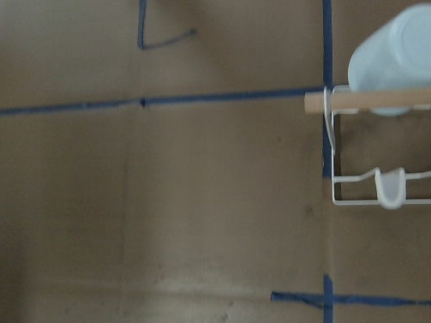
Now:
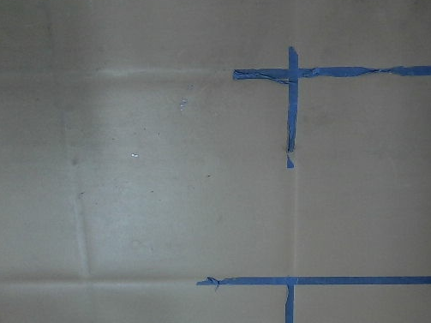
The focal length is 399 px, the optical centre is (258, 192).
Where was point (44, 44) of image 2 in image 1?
[116, 261]
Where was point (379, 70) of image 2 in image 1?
[416, 303]
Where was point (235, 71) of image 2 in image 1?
[273, 294]
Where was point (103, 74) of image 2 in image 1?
[159, 288]
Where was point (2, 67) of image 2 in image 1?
[81, 276]
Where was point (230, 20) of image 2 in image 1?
[271, 248]
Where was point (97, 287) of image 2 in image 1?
out of view
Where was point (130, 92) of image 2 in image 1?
[180, 305]
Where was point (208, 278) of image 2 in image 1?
out of view
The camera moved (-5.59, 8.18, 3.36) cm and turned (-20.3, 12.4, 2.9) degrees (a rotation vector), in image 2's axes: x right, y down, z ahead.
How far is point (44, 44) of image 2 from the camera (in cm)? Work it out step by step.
Same point in image 1: (116, 261)
Lens distortion: small
With the camera's turn undone = (116, 261) rotated by (20.3, -12.4, -2.9) degrees = (9, 128)
Disparity in y = 128 - 44 = 84 px
Pixels from centre = 128 - 192 = -64 px
Depth = (focal length · move down - pixels from centre · move ahead) / disparity = (399 · 8.18 - (-64) · 3.36) / 84 = (3263.82 - (-215.04)) / 84 = 3478.86 / 84 = 41.4 cm
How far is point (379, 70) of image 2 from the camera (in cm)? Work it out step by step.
Same point in image 1: (416, 303)
Lens distortion: small
With the camera's turn undone = (416, 303) rotated by (20.3, -12.4, -2.9) degrees = (320, 151)
Disparity in y = 151 - 70 = 81 px
Pixels from centre = 151 - 192 = -41 px
Depth = (focal length · move down - pixels from centre · move ahead) / disparity = (399 · 8.18 - (-41) · 3.36) / 81 = (3263.82 - (-137.76)) / 81 = 3401.58 / 81 = 42.0 cm
